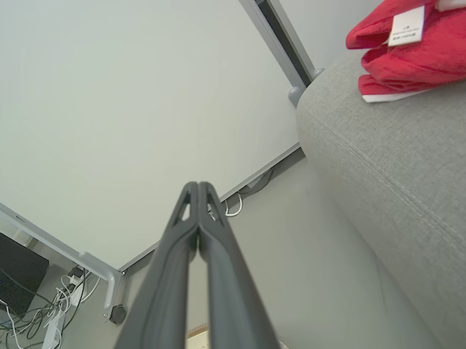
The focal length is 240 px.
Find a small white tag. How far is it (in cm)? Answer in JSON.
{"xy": [406, 33], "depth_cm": 20.7}
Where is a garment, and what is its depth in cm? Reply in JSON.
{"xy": [415, 68], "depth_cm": 20.8}
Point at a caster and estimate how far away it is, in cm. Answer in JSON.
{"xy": [115, 319], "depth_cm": 89.3}
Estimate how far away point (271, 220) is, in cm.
76.0
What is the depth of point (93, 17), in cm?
57.3
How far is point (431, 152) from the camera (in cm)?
20.2
